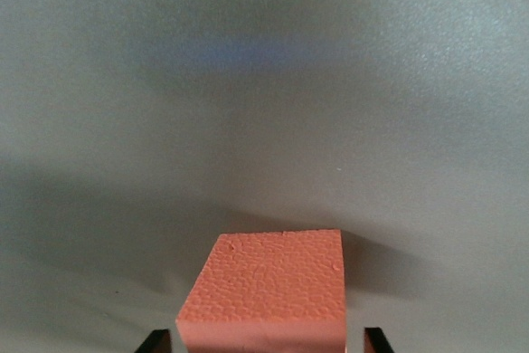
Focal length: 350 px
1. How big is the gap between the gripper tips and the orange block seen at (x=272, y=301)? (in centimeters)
4.4 centimeters
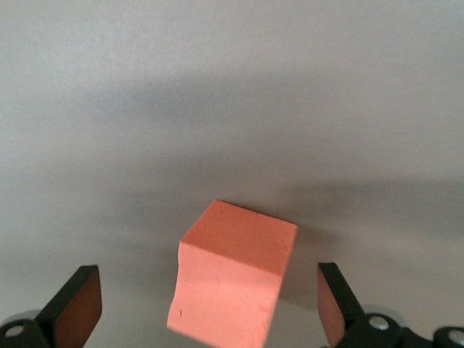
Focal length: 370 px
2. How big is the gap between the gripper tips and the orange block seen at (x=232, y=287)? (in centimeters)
4.4 centimeters
